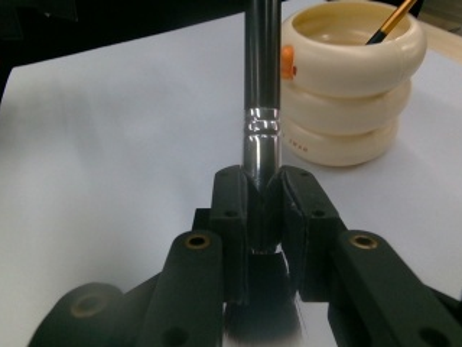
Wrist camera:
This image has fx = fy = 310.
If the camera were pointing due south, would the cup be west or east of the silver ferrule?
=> West
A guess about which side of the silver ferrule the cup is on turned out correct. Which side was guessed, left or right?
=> Right
